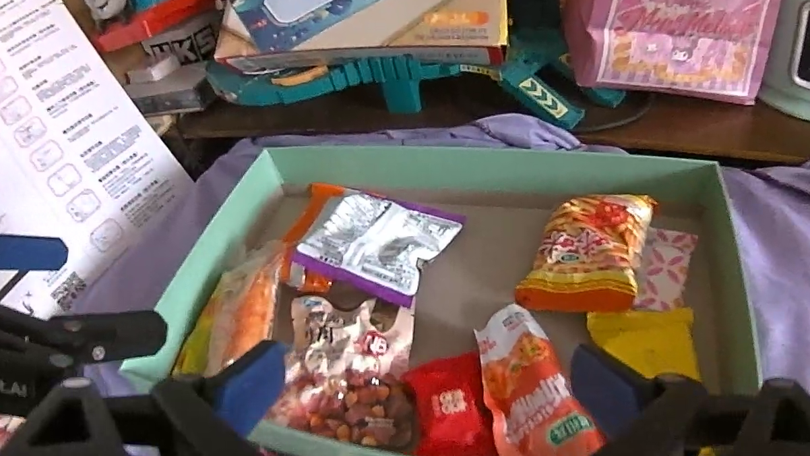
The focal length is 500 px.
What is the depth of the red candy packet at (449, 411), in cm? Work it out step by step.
Real size: about 3.9 cm
Edges: (417, 417), (484, 406)
Apparent size = sqrt((484 - 417)^2 + (417 - 406)^2) = 68 px
Distance from the camera = focal length * real size / apparent size = 500 * 3.9 / 68 = 28.7 cm
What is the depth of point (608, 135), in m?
0.460
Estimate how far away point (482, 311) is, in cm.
34.2
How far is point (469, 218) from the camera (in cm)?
40.9
